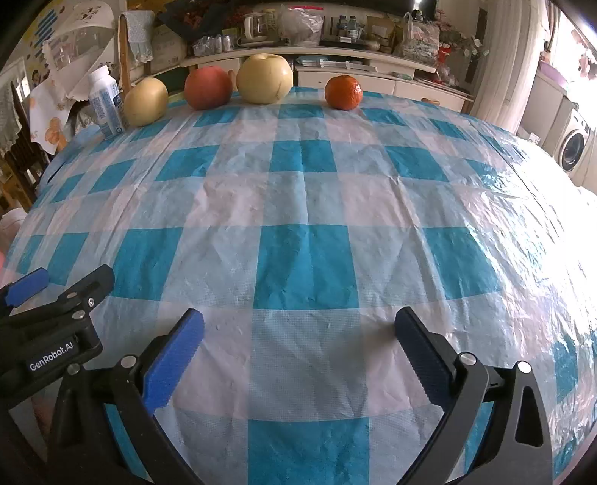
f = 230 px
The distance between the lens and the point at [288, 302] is 0.118 m.
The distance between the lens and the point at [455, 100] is 1.050 m.
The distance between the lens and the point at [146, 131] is 0.264 m.
